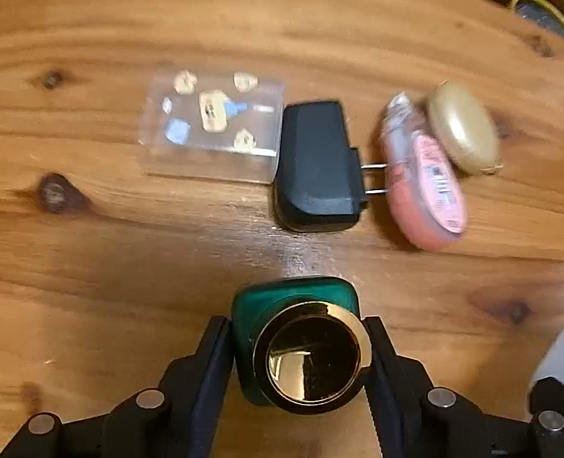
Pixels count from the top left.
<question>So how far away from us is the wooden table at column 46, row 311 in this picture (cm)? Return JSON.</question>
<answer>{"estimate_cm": 15.2}</answer>
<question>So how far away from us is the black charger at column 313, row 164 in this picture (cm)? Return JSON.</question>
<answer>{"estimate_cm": 15.6}</answer>
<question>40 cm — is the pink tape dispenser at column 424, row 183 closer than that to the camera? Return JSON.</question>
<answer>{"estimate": true}</answer>
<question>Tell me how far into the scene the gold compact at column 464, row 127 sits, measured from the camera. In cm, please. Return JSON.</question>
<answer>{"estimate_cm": 16.8}</answer>
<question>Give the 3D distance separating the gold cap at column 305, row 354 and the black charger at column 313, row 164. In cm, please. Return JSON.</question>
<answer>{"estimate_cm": 8.4}</answer>
